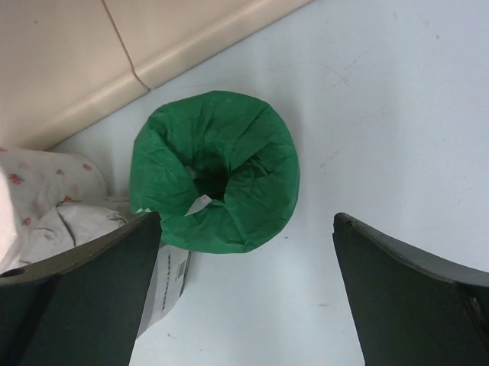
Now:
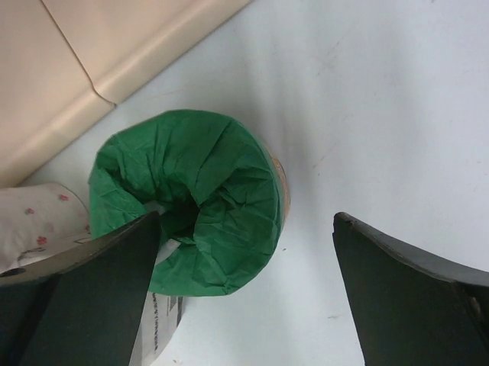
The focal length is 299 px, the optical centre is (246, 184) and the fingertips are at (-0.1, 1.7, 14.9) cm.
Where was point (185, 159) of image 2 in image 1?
[225, 131]
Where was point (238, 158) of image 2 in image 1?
[271, 134]
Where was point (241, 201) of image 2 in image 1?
[269, 169]
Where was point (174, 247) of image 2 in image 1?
[206, 202]
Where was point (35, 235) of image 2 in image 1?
[63, 193]
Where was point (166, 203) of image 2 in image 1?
[198, 170]
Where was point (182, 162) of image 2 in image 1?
[222, 133]
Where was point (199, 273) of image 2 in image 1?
[223, 231]
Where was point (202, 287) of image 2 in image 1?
[224, 243]
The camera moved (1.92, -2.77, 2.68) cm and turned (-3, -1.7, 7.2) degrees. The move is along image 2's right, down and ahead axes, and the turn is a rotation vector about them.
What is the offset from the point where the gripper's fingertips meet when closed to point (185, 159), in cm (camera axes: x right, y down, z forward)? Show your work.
Same point in image 1: (225, 131)
Lens distortion: small
Corrected for the turn = (225, 131) rotated by (3, 1.7, -7.2) degrees = (226, 117)
Parallax in y = 117 - 159 = -42 px
Pixels from centre = 117 - 184 = -67 px
Depth = (focal length * move down - pixels from centre * move ahead) / parallax = (299 * (-2.77) - (-67) * 2.68) / (-42) = (-828.23 - (-179.56)) / (-42) = -648.67 / (-42) = 15.4 cm
Right of the camera = (x - centre x) * depth / focal length = (185 - 246) * 15.4 / 299 = -3.1 cm
Down from the camera = (y - centre y) * depth / focal length = (159 - 184) * 15.4 / 299 = -1.3 cm
Offset = (right, down, depth) - fingertips = (-3.1, -1.3, 15.4) - (-0.1, 1.7, 14.9) = (-3.0, -3.0, 0.5) cm
Between the fingers? no
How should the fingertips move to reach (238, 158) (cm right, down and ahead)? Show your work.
Same point in image 1: (271, 134)
Lens distortion: small
Corrected for the turn = (271, 134) rotated by (3, 1.7, -7.2) degrees = (273, 114)
Parallax in y = 114 - 158 = -44 px
Pixels from centre = 114 - 184 = -70 px
Depth = (focal length * move down - pixels from centre * move ahead) / parallax = (299 * (-2.77) - (-70) * 2.68) / (-44) = (-828.23 - (-187.6)) / (-44) = -640.63 / (-44) = 14.6 cm
Right of the camera = (x - centre x) * depth / focal length = (238 - 246) * 14.6 / 299 = -0.4 cm
Down from the camera = (y - centre y) * depth / focal length = (158 - 184) * 14.6 / 299 = -1.3 cm
Offset = (right, down, depth) - fingertips = (-0.4, -1.3, 14.6) - (-0.1, 1.7, 14.9) = (-0.3, -3.0, -0.3) cm
Between the fingers? no
